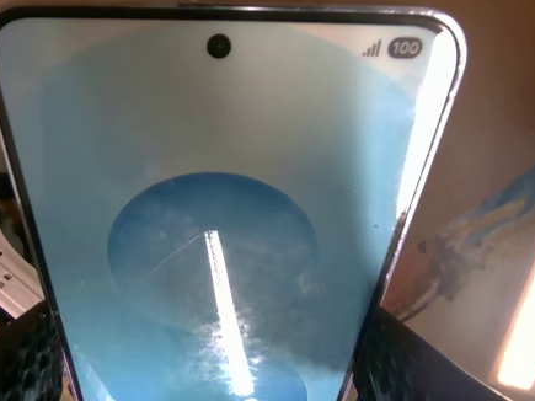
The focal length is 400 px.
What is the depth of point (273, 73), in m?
0.062
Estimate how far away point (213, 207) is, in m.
0.074
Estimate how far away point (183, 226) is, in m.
0.076
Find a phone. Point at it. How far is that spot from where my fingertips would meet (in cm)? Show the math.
Where the fingertips would meet: at (206, 322), depth ≈ 9.5 cm
Phone: at (221, 128), depth ≈ 6.6 cm
Forward = object depth - fingertip depth = 6.6 - 9.5 = -2.9 cm
Right of the fingertips ≈ 0.3 cm
Down from the fingertips ≈ -4.2 cm
Distance = √(forward² + right² + down²) = √((-2.9)² + 0.3² + (-4.2)²) = 5.1 cm
